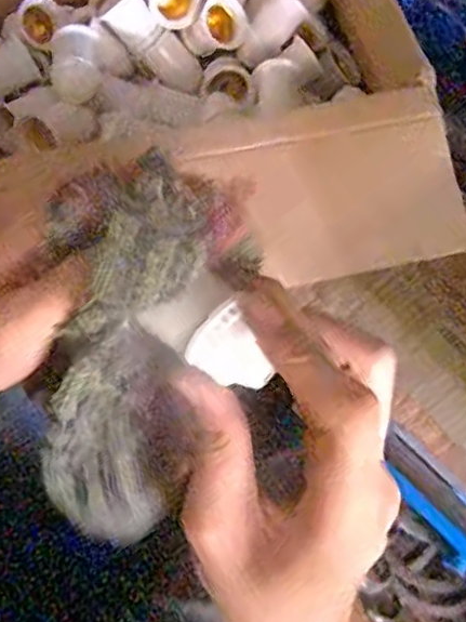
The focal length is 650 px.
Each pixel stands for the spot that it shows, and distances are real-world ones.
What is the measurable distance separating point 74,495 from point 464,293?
30.2 cm

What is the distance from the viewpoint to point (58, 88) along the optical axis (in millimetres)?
465

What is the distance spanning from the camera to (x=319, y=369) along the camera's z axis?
0.720ft

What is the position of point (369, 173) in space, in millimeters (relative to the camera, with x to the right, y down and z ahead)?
(89, -91, 420)

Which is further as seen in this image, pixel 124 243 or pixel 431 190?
pixel 431 190

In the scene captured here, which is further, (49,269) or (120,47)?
(120,47)

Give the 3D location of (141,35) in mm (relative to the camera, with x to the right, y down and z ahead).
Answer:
(-70, -209, 468)

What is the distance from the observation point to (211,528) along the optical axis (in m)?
0.25

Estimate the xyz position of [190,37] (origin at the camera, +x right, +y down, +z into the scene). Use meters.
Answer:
(-0.033, -0.215, 0.485)

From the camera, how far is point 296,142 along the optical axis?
41.2cm

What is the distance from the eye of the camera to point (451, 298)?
45.7cm

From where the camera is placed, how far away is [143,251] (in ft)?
0.68

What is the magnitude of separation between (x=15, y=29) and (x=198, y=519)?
40.7 cm

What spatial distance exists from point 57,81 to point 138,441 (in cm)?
30.6

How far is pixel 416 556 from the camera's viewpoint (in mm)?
928

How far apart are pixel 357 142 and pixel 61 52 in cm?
23.1

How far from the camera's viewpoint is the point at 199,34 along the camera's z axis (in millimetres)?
483

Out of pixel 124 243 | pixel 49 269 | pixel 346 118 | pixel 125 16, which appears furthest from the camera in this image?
pixel 125 16

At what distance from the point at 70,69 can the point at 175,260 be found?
0.33 meters

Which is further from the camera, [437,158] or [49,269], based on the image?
[437,158]

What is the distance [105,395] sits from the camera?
0.27 meters

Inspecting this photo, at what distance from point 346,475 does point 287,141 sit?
0.829 ft

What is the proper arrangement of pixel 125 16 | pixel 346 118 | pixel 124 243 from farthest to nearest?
1. pixel 125 16
2. pixel 346 118
3. pixel 124 243
